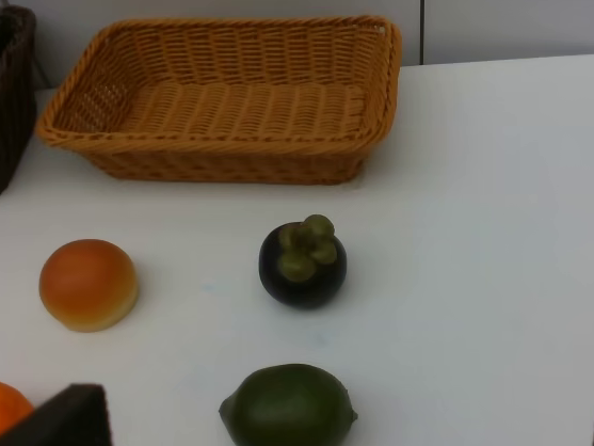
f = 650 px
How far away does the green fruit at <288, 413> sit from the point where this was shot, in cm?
36 cm

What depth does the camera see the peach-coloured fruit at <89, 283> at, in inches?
18 in

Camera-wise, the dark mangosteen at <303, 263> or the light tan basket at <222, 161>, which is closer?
the dark mangosteen

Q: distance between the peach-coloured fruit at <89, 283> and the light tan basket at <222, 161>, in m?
0.15 m

